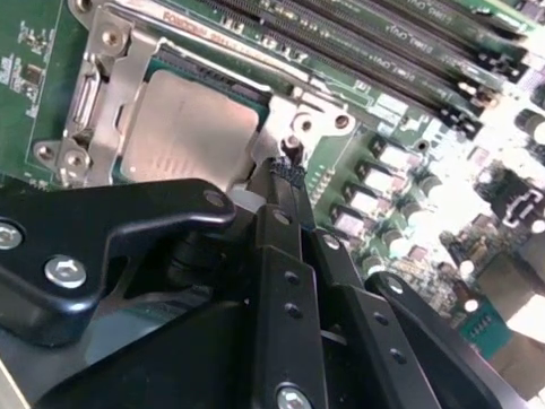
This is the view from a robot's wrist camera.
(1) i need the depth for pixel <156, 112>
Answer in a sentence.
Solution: I'd say 15.4cm.
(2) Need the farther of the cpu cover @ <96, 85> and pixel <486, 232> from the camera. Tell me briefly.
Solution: Looks like pixel <486, 232>.
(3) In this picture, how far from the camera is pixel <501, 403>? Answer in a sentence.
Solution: It's about 9.2cm away.
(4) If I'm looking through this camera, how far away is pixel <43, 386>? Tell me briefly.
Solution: Somewhere near 6.3cm.
